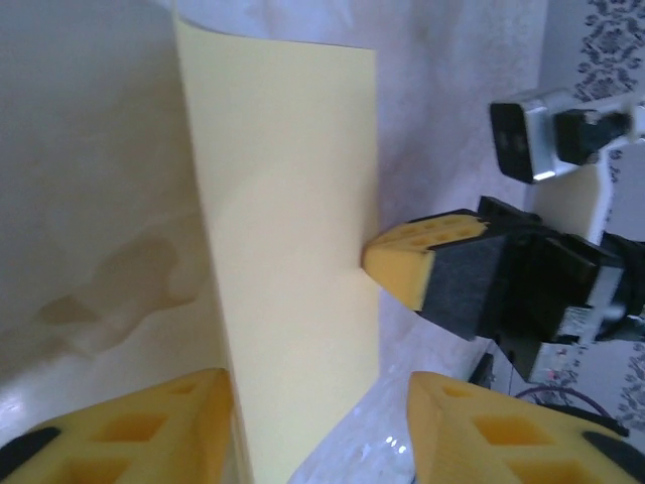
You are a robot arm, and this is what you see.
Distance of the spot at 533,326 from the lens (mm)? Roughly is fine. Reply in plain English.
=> Along the camera's viewing axis, the spot at 533,326 is 188 mm out.
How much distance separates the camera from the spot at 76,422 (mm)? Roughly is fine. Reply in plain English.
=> The spot at 76,422 sits 66 mm from the camera.
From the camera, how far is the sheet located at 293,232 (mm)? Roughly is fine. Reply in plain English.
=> The depth of the sheet located at 293,232 is 168 mm.
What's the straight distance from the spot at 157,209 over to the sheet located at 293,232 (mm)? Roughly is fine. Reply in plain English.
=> A straight line from the spot at 157,209 to the sheet located at 293,232 would be 64 mm long.
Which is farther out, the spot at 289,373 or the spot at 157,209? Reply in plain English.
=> Between the spot at 157,209 and the spot at 289,373, the one that lies farther from the camera is the spot at 289,373.
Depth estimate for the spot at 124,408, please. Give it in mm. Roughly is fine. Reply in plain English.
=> Measured from the camera, the spot at 124,408 is 72 mm away.
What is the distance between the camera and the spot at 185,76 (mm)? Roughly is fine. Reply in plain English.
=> The spot at 185,76 appears at a camera distance of 116 mm.
